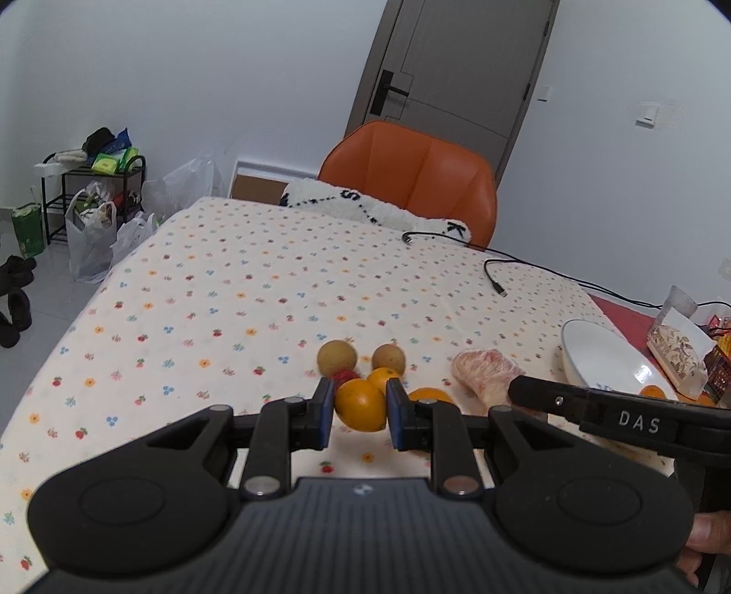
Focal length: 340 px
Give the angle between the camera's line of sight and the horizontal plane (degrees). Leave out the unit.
30

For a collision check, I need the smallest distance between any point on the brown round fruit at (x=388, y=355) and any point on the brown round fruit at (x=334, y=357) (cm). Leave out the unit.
1.6

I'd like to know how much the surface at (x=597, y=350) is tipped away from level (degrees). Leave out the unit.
35

